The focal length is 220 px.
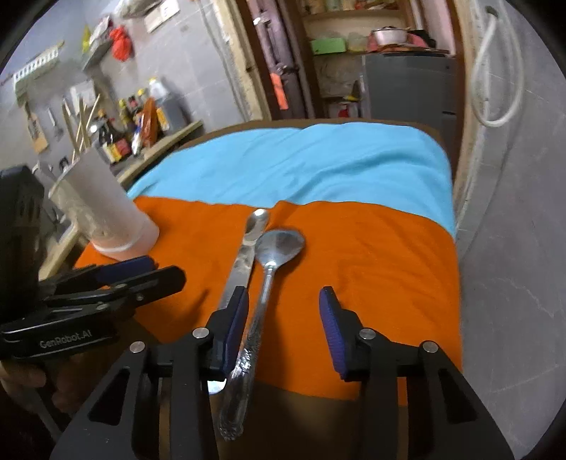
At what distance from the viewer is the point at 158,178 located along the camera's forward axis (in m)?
0.319

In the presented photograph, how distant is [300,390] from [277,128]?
12.67 inches

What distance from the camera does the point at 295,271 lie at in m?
0.154

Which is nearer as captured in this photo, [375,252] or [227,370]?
[227,370]

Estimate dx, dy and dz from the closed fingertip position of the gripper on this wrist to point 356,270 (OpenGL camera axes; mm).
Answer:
(51, 13, -13)

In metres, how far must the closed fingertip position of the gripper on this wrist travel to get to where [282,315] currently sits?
0.014

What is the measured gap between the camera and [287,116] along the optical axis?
4.024ft

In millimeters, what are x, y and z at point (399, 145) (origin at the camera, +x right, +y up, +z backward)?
(135, 102, -203)

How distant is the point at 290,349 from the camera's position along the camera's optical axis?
115 millimetres

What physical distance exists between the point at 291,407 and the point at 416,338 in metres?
0.081

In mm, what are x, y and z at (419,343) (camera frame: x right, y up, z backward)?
(81, -62, -97)

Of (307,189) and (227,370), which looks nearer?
(227,370)

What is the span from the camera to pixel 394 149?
0.664 feet

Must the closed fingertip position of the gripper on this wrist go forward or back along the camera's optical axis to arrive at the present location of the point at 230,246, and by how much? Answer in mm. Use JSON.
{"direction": "forward", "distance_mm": 57}

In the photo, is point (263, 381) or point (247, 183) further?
point (247, 183)

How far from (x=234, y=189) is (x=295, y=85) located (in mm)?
1169

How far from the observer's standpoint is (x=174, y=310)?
0.492 feet

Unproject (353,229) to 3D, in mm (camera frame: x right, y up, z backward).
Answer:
(58, 6, -168)

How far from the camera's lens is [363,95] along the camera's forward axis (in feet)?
2.798

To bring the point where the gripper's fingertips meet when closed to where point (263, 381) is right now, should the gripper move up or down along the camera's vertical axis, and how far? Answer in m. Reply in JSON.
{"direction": "down", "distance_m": 0.046}

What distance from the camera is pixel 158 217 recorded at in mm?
250

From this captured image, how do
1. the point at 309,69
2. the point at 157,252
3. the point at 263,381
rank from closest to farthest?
the point at 263,381, the point at 157,252, the point at 309,69

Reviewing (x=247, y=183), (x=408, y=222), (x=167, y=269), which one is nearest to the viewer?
(x=167, y=269)

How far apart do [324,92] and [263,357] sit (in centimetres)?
194.0

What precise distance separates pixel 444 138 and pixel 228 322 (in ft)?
3.713

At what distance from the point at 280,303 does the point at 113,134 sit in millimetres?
964

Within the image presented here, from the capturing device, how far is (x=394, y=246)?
14.7 centimetres
